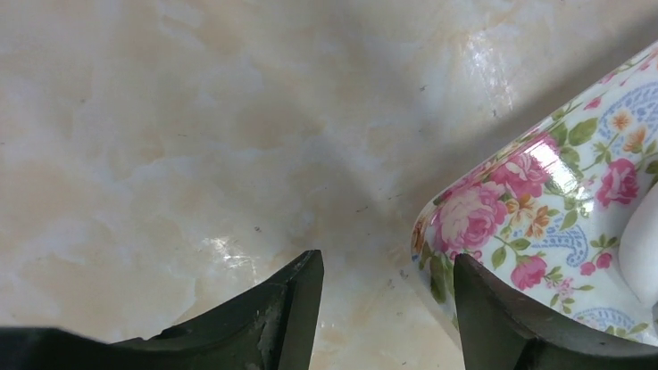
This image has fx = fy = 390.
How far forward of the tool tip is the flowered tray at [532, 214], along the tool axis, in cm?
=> 2.0
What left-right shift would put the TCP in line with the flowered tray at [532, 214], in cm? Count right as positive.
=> 6.0
